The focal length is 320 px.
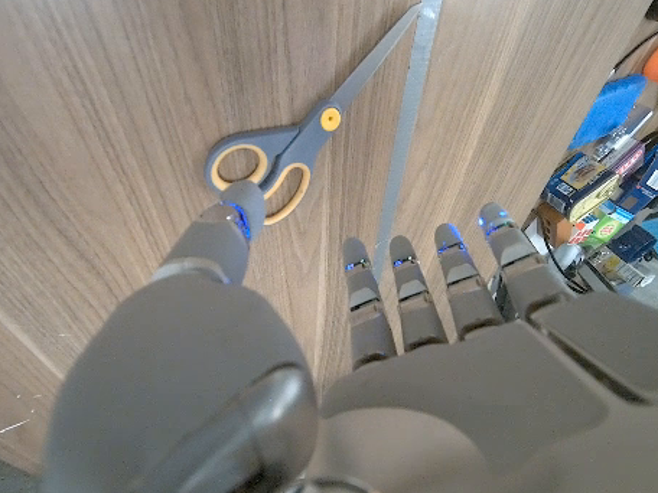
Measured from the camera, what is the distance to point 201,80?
0.219 metres

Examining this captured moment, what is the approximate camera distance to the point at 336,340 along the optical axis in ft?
1.641

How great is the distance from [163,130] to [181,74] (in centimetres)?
3.7

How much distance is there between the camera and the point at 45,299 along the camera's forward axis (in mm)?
272

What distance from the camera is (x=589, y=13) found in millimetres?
298

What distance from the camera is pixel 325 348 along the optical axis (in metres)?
0.500

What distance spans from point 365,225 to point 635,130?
559 millimetres

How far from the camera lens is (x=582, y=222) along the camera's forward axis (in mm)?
652

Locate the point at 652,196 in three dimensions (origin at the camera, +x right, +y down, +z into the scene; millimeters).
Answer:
(694, -97, 658)

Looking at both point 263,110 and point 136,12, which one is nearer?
point 136,12

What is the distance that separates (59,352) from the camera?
1.017 ft

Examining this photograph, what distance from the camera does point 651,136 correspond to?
63.4cm

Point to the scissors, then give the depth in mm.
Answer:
(292, 149), 258 mm

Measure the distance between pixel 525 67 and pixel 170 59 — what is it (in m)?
0.310

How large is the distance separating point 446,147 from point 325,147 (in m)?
0.137

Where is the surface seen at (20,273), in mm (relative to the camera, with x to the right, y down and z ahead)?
(-232, 19, 253)

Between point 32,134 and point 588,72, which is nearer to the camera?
point 32,134
